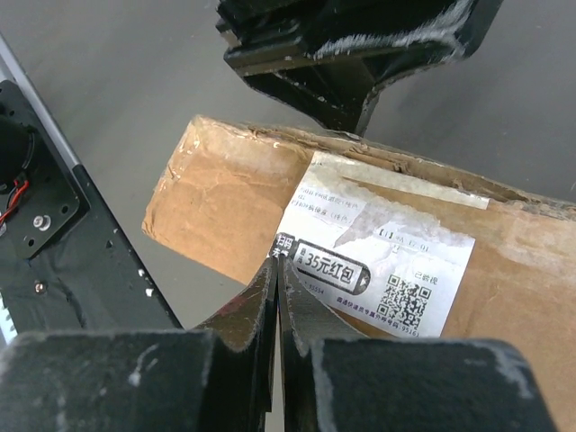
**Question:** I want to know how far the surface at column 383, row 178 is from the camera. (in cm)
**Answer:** About 15.0 cm.

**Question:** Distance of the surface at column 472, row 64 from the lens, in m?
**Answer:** About 0.224 m.

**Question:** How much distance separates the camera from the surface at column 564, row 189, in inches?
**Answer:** About 7.5 in.

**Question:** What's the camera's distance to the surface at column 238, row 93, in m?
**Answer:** About 0.277 m.

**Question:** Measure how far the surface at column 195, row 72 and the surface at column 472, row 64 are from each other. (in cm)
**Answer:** About 21.1 cm.

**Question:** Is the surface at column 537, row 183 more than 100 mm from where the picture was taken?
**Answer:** Yes.

